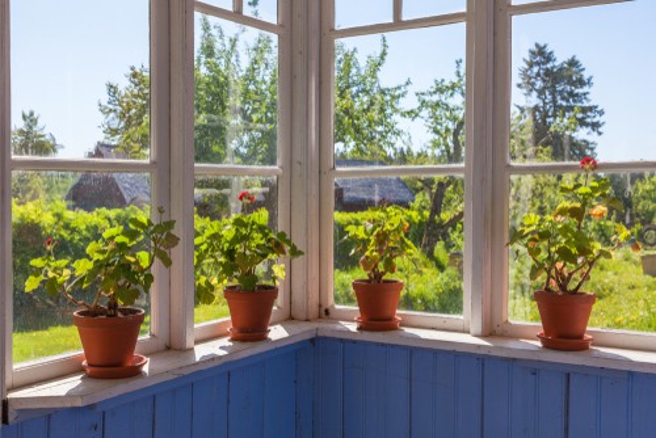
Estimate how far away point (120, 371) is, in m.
1.923
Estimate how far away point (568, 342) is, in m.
2.197
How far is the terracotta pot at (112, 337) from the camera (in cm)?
190.8
